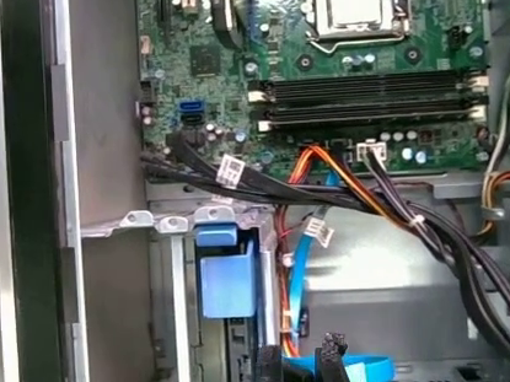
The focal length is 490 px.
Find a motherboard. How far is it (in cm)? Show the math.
Position in the image: (310, 10)
Edges: (139, 29), (482, 17)
Size in pixels = √((482 − 139)² + (29 − 17)²) = 343 px
True size ≈ 24.4 cm
Depth = focal length × true size ÷ size in pixels = 490 × 24.4 ÷ 343 = 34.9 cm
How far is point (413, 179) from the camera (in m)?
0.35
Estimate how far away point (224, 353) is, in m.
0.21
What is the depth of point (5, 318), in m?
0.38
